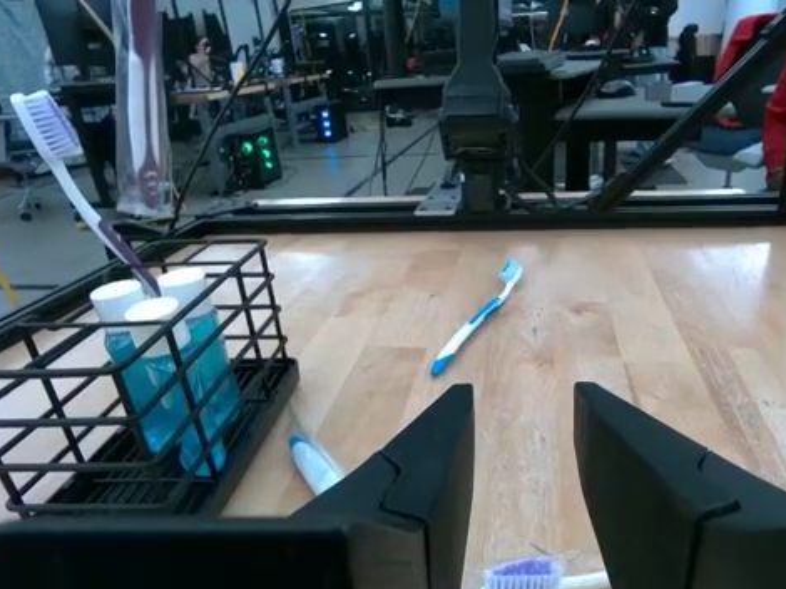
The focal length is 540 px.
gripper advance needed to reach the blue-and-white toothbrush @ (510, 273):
39.5 cm
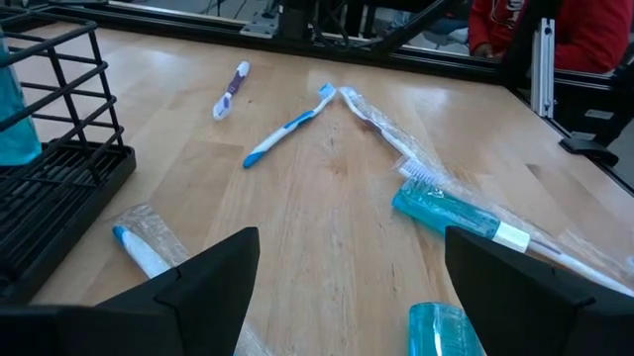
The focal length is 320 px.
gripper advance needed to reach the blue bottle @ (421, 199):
11.8 cm
